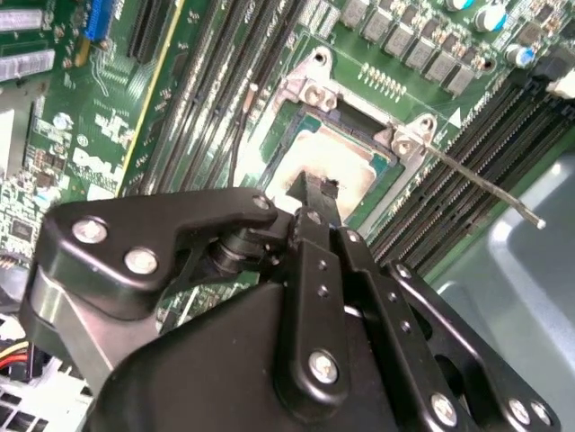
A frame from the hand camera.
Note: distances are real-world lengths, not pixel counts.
### Measure the straight-line distance from pixel 544,418 to pixel 573,355.
around 6 centimetres

### Which one's nearer, pixel 332,56 or pixel 324,333?
pixel 324,333

### How far back from the lens is pixel 484,361?
around 9 centimetres

